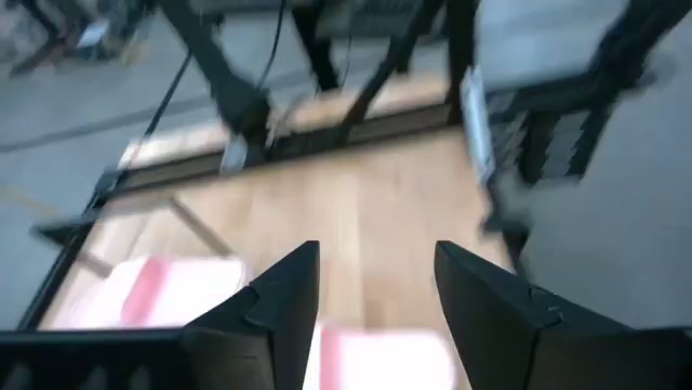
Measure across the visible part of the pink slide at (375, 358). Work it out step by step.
Physical span ≈ 13.5 cm
Endpoints: (319, 358), (451, 358)
Span in the image = 451 − 319 = 132 px
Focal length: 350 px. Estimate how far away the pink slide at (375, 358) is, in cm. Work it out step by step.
Depth = focal length × physical span / span in the image = 350 × 13.5 / 132 = 35.8 cm
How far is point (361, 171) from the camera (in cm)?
60.1
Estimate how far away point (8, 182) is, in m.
2.652
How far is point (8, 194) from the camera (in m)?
2.544
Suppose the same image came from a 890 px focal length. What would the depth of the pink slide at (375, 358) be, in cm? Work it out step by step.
Depth = focal length × physical span / span in the image = 890 × 13.5 / 132 = 91.0 cm
